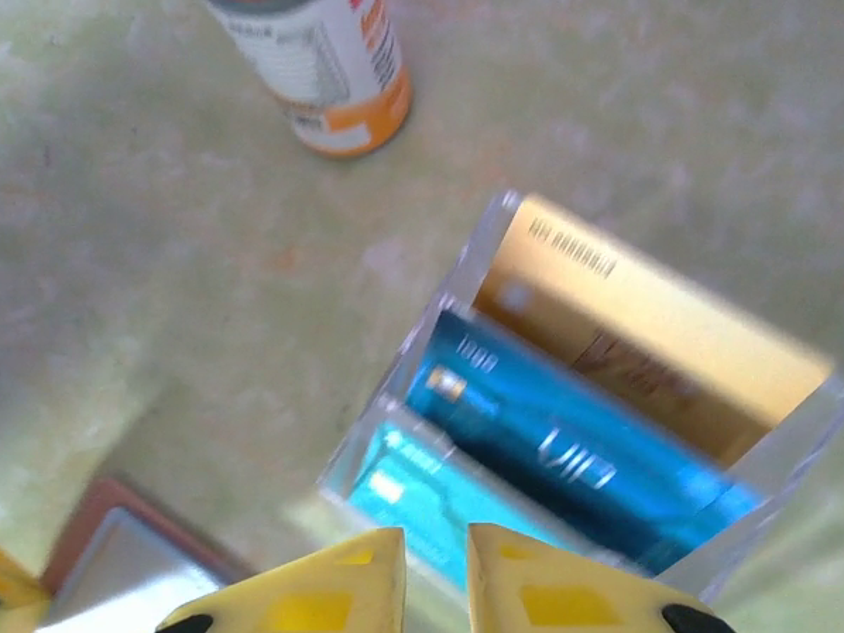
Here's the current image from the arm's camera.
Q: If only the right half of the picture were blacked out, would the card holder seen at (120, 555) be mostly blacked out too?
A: No
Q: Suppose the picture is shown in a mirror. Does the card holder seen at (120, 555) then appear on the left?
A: No
